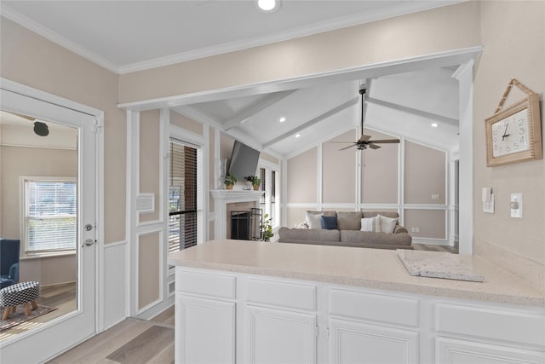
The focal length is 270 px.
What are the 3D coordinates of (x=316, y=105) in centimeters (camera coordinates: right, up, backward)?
(86, 150, -527)

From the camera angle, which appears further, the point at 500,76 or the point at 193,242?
the point at 193,242

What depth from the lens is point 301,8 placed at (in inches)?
70.0

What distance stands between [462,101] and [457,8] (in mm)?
565

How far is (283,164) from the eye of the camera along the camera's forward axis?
28.1 feet

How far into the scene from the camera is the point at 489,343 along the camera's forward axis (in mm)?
1147

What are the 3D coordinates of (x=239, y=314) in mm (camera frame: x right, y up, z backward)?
(-188, -761, -1547)

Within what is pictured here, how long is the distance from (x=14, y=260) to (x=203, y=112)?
2620mm

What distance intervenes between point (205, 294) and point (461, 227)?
176 centimetres

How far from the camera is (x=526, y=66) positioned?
1233 millimetres

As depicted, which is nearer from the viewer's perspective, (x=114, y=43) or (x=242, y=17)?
(x=242, y=17)

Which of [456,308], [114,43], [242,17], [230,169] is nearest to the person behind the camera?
[456,308]

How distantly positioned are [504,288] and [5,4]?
3.18 meters

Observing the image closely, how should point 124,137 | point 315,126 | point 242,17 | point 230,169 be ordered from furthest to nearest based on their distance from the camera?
point 315,126 > point 230,169 > point 124,137 > point 242,17

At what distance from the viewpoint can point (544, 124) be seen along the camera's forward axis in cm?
113

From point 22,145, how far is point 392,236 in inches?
143

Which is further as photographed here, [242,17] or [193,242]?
[193,242]

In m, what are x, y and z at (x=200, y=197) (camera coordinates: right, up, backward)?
(-1.04, -0.22, -3.91)

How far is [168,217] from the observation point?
3.21 m

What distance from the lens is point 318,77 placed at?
1942 mm

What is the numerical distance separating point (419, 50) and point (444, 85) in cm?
293

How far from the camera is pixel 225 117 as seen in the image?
13.9 ft

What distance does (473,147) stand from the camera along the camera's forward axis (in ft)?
5.57
